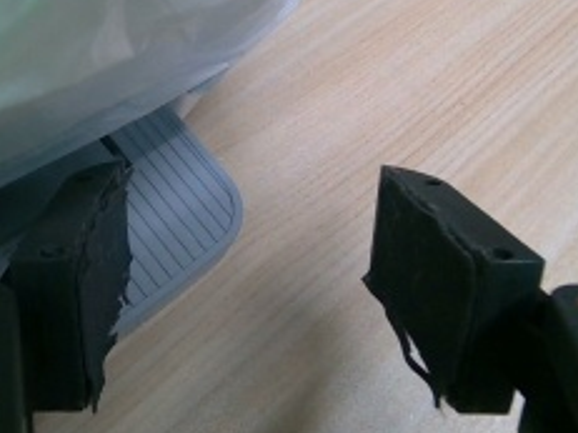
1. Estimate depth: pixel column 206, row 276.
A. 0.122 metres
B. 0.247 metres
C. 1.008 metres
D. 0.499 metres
A
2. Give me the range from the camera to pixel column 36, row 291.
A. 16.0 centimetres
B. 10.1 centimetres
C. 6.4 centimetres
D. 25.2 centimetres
C
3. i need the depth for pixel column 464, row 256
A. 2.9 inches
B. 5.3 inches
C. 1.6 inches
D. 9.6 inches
A
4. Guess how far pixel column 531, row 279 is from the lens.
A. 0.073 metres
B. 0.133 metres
A
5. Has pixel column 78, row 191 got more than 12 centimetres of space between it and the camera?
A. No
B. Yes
A
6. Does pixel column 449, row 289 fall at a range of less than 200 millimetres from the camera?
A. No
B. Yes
B
